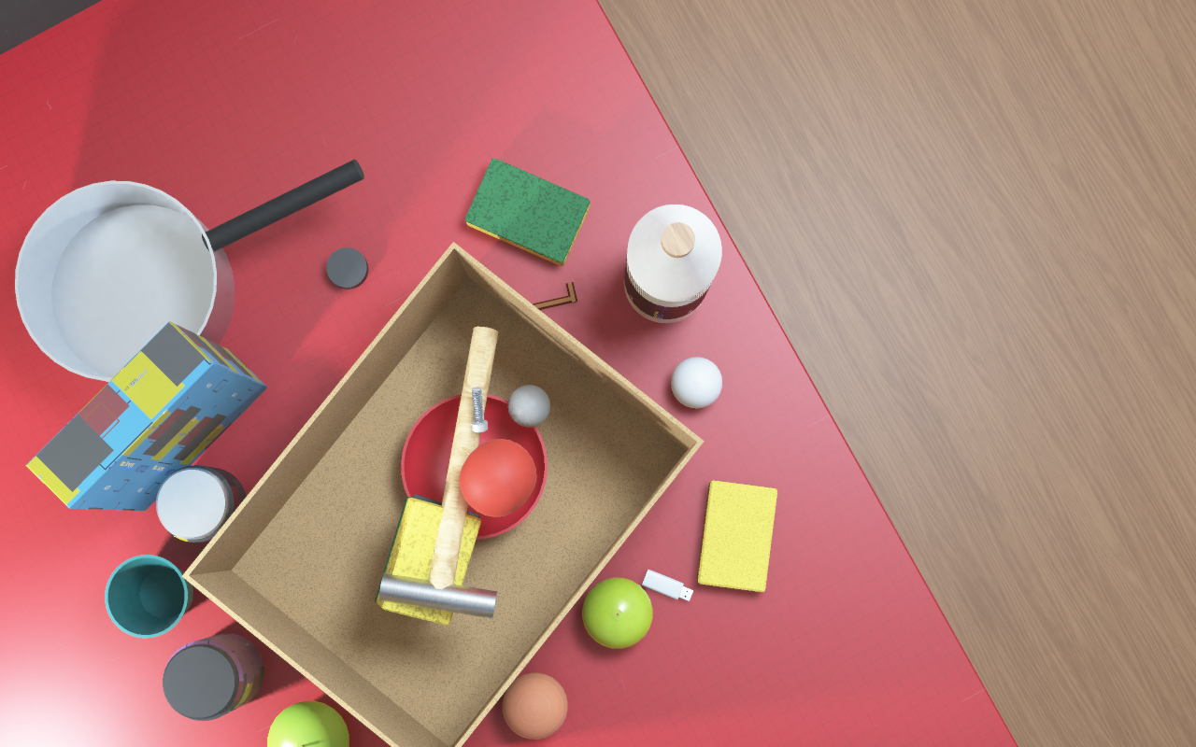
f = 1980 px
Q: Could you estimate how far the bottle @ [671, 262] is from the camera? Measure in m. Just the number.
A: 1.80
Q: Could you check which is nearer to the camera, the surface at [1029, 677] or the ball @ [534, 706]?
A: ball @ [534, 706]
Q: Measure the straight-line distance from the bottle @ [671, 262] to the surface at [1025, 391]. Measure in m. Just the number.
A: 1.17
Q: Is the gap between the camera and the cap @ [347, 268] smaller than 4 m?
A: yes
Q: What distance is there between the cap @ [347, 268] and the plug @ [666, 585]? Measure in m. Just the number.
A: 0.47
